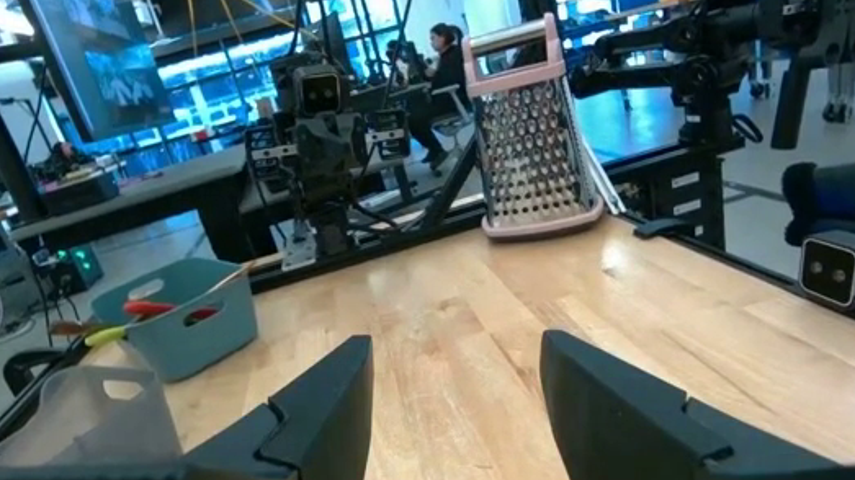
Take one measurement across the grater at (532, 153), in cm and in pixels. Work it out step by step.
True size ≈ 25.4 cm
Endpoints: (495, 32), (556, 232)
Size in pixels = √((556 - 495)² + (232 - 32)²) = 209 px
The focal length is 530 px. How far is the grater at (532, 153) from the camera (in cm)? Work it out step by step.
Distance = focal length · true size / size in pixels = 530 · 25.4 / 209 = 64.4 cm
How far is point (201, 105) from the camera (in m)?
4.111
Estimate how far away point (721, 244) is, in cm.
84.7
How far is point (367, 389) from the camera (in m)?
0.092
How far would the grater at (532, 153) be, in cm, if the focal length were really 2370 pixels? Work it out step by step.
Distance = focal length · true size / size in pixels = 2370 · 25.4 / 209 = 288.0 cm
